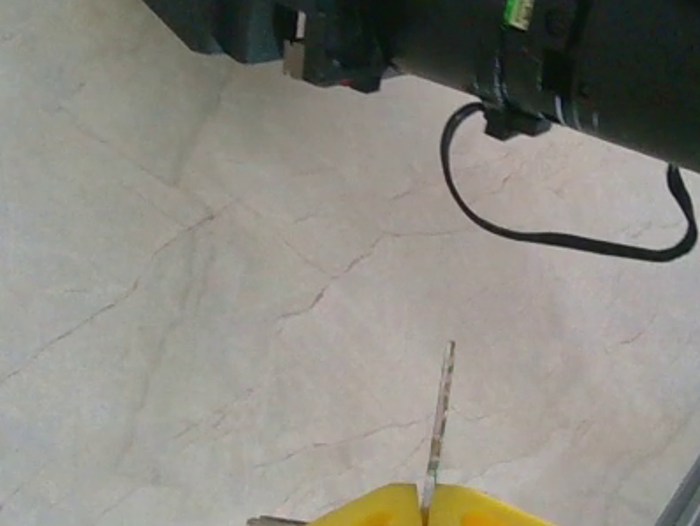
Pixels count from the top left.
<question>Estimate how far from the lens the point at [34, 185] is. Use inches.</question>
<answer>8.4</answer>
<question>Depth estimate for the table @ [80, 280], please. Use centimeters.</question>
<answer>21.9</answer>
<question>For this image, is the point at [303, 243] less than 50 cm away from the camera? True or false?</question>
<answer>true</answer>
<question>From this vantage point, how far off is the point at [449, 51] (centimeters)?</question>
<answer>17.0</answer>
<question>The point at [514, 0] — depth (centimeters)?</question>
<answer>15.3</answer>
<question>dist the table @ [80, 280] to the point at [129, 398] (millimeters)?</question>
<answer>40</answer>
